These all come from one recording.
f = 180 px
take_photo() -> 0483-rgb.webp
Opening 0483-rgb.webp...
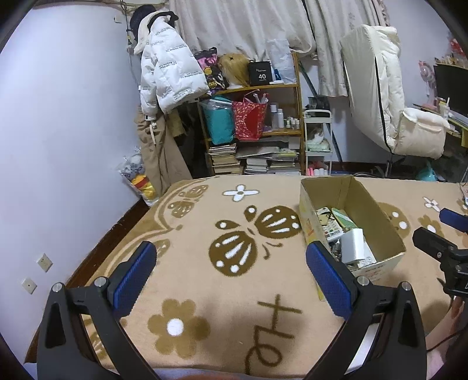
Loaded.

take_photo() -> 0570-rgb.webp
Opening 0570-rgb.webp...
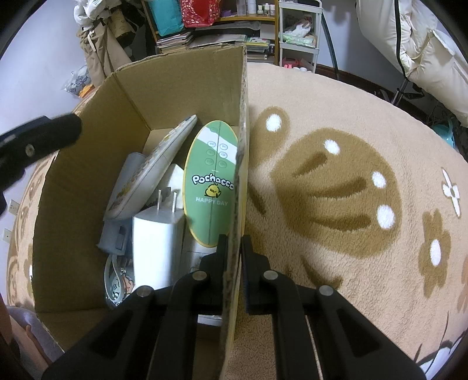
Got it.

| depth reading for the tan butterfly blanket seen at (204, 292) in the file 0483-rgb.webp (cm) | 30.8 |
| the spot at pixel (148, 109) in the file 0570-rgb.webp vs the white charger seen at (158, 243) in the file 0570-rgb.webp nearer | white charger seen at (158, 243) in the file 0570-rgb.webp |
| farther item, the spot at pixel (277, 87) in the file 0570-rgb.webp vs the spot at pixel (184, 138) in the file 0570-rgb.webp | spot at pixel (277, 87) in the file 0570-rgb.webp |
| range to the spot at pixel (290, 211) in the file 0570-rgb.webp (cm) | 16.8 |
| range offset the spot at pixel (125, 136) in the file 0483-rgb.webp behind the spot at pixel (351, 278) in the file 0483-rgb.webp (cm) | 113.5 |
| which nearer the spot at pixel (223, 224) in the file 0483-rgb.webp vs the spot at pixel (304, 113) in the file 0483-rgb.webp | spot at pixel (223, 224) in the file 0483-rgb.webp |
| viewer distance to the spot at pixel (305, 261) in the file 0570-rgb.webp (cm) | 14.7 |
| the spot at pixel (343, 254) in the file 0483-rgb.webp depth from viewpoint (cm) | 29.1 |
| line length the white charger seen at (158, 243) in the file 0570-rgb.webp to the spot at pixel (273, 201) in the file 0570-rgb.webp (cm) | 11.5 |
